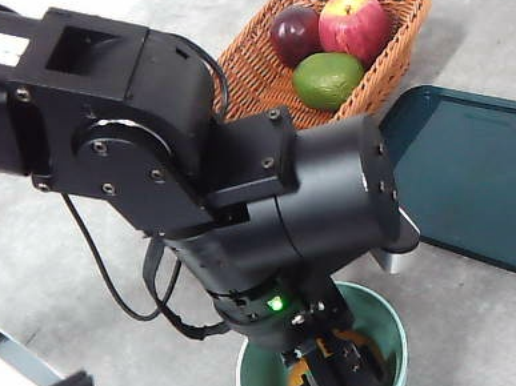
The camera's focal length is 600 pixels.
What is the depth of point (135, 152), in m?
0.229
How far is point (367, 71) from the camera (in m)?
0.597
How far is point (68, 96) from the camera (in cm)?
21.7
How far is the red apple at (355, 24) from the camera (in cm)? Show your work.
Physical size ≈ 7.0 cm
Edge pixels: (322, 11), (388, 38)
Apparent size = √((388 − 322)² + (38 − 11)²) = 71 px
Distance = focal length × physical size / apparent size = 600 × 7.0 / 71 = 59.2 cm
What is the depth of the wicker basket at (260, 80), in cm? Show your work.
Physical size ≈ 19.0 cm
Edge pixels: (226, 50), (408, 59)
Apparent size = √((408 − 226)² + (59 − 50)²) = 182 px
Distance = focal length × physical size / apparent size = 600 × 19.0 / 182 = 62.6 cm
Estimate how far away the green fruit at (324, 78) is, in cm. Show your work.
Physical size ≈ 6.0 cm
Edge pixels: (305, 104), (344, 53)
Apparent size = √((344 − 305)² + (104 − 53)²) = 64 px
Distance = focal length × physical size / apparent size = 600 × 6.0 / 64 = 56.2 cm
